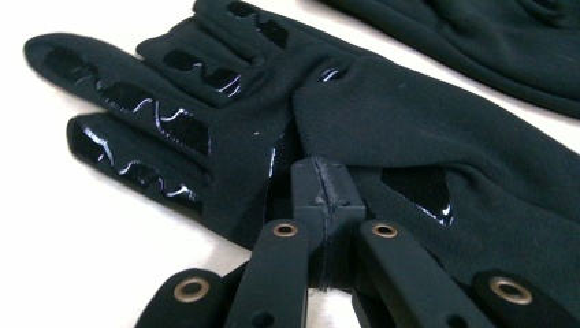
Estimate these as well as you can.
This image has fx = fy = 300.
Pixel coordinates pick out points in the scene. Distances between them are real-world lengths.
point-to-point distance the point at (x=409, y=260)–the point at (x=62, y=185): 13.0 centimetres
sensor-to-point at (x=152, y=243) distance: 11.6 centimetres
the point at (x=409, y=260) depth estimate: 6.2 centimetres
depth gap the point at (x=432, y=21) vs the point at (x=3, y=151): 4.7 centimetres
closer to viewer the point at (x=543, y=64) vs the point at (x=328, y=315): The point at (x=328, y=315)
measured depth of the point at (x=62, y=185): 11.8 centimetres
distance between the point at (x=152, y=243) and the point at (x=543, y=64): 21.4 centimetres
